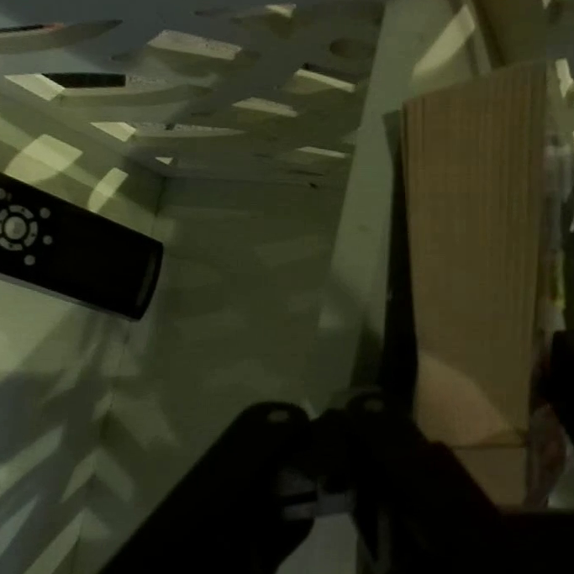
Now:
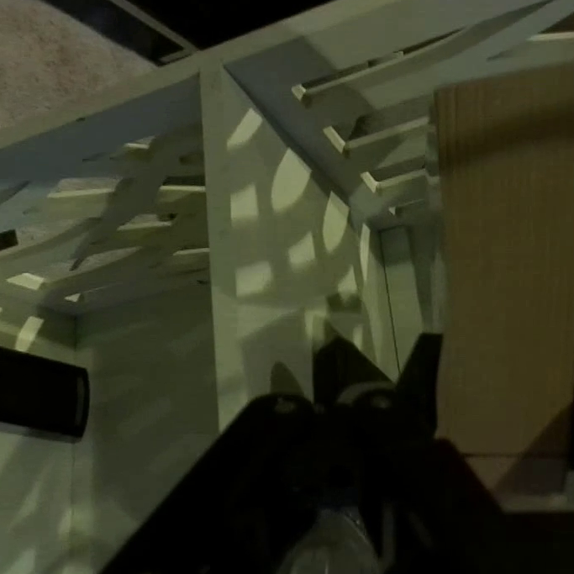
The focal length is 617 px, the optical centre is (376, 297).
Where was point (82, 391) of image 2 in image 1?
[152, 269]
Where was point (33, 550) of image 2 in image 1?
[61, 428]
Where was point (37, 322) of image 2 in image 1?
[120, 176]
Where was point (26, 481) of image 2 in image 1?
[69, 355]
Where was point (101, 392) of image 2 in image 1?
[173, 275]
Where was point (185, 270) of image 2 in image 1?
[299, 169]
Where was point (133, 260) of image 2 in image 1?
[240, 142]
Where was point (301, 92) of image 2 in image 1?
out of view
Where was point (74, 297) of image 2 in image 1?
[166, 159]
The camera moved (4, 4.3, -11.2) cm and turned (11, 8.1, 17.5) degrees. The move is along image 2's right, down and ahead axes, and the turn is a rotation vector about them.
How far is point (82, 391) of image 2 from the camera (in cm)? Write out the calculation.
In image 1: (152, 269)
Lens distortion: small
Without the rotation = (152, 269) rotated by (-11, -8.1, -17.5) degrees = (63, 478)
Shift in y = 478 - 391 = 87 px
Pixels from centre = 478 - 297 = 181 px
Depth = (focal length * move down - pixels from centre * move ahead) / shift = (617 * 4.3 - 181 * (-11.2)) / 87 = (2653.1 - (-2027.2)) / 87 = 4680.3 / 87 = 53.8 cm
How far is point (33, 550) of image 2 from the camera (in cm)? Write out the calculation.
In image 1: (61, 428)
Lens distortion: small
Without the rotation = (61, 428) rotated by (-11, -8.1, -17.5) degrees = (-4, 697)
Shift in y = 697 - 550 = 147 px
Pixels from centre = 697 - 297 = 400 px
Depth = (focal length * move down - pixels from centre * move ahead) / shift = (617 * 4.3 - 400 * (-11.2)) / 147 = (2653.1 - (-4480)) / 147 = 7133.1 / 147 = 48.5 cm
